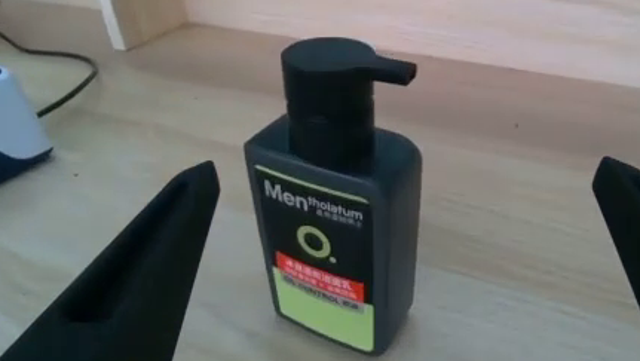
Question: Locate the bottle and estimate the distance from the camera (centimetres).
Answer: x=336, y=226, 19 centimeters

